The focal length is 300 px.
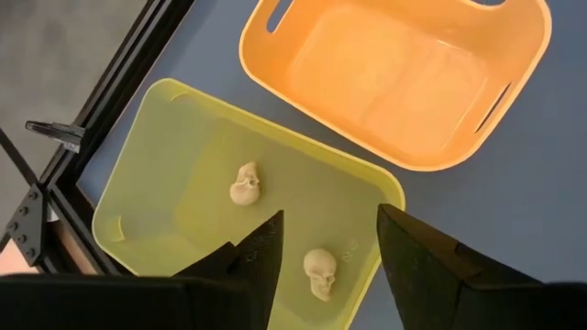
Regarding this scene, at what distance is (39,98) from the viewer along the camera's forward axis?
169.6cm

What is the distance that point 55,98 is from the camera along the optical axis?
1645 millimetres

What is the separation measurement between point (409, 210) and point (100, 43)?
189.4 cm

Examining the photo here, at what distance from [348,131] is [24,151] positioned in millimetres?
2169

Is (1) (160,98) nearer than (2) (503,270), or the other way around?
(2) (503,270)

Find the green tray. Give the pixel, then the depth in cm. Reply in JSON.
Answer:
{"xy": [165, 174], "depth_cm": 24.7}

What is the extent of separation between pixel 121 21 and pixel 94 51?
0.739 feet

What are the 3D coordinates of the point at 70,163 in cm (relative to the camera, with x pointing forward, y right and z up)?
(30.2, -23.3, 0.5)

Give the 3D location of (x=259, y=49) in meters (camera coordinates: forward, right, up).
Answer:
(0.204, -0.026, 0.082)

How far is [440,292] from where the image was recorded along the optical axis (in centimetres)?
6.5

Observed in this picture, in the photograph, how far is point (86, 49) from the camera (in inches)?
63.03

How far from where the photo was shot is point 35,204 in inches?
11.90

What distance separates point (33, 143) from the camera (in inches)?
65.31

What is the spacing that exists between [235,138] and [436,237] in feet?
0.654

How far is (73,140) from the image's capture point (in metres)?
0.288

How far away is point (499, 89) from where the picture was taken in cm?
17.5

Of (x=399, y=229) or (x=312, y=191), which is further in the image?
(x=312, y=191)

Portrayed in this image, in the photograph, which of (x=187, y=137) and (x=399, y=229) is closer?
(x=399, y=229)
